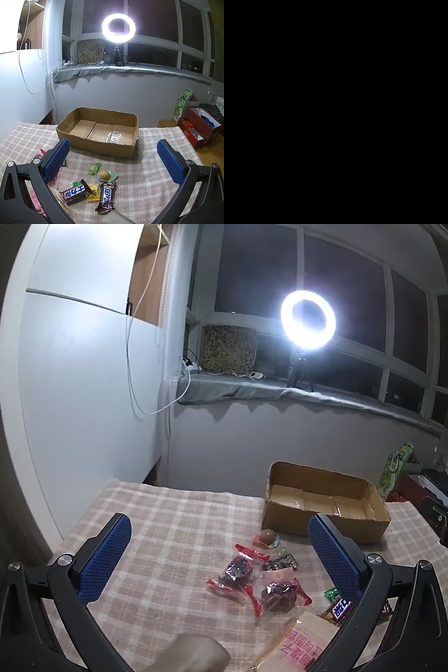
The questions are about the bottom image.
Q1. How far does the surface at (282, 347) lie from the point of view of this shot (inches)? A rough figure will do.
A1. 52 in

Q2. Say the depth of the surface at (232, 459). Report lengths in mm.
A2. 874 mm

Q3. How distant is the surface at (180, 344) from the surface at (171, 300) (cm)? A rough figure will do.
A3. 26 cm

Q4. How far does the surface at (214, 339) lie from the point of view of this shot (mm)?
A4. 1303 mm

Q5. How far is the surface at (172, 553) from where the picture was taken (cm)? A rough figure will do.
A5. 29 cm

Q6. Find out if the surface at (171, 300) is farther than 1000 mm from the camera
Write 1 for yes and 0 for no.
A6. 0

